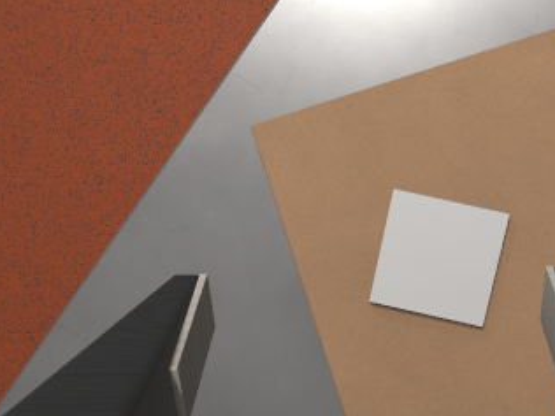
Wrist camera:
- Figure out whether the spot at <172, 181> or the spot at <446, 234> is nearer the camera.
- the spot at <446, 234>
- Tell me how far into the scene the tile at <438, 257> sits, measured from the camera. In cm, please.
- approximately 43.4 cm
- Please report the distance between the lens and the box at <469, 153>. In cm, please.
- approximately 43.0 cm
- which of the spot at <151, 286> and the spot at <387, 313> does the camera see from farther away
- the spot at <151, 286>
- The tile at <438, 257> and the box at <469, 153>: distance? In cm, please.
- approximately 6.1 cm
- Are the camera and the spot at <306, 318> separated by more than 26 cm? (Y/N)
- Y
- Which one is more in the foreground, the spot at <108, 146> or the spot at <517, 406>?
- the spot at <517, 406>
